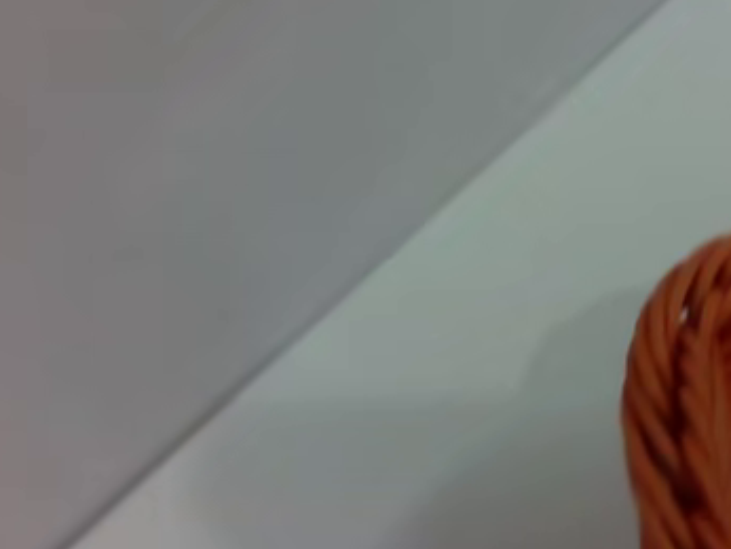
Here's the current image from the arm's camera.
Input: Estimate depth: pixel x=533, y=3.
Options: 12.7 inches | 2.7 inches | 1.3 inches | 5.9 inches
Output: 12.7 inches
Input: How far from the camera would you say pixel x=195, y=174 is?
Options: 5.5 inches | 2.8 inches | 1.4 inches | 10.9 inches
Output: 10.9 inches
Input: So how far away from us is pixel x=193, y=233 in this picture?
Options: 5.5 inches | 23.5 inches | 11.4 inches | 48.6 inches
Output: 11.4 inches
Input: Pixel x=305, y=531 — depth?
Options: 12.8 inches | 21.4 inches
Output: 12.8 inches
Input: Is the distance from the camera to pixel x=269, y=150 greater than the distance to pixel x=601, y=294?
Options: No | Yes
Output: No
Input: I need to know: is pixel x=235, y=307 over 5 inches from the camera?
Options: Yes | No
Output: Yes
